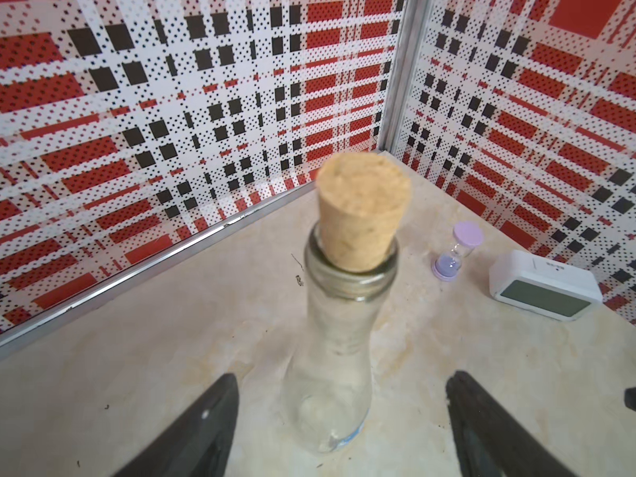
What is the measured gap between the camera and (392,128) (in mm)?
642

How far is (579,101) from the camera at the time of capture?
14.60 inches

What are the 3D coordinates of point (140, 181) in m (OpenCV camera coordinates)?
(-0.251, -0.077, 0.410)

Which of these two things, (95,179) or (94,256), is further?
(94,256)

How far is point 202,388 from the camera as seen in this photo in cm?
34.7

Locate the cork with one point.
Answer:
(359, 215)

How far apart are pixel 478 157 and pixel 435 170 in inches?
4.36

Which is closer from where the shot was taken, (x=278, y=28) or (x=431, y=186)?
(x=278, y=28)

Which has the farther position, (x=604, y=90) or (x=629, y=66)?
(x=604, y=90)

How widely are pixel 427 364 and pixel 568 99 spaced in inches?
17.29

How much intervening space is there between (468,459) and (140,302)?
0.45 metres

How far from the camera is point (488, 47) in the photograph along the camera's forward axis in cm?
43.5

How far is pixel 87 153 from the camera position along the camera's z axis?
1.142ft

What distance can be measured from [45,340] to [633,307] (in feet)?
3.01

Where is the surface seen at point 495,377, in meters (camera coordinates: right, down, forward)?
(0.247, 0.182, 0.352)

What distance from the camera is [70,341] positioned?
0.38 metres

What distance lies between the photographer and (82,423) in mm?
327

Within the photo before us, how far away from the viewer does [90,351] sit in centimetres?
37.4
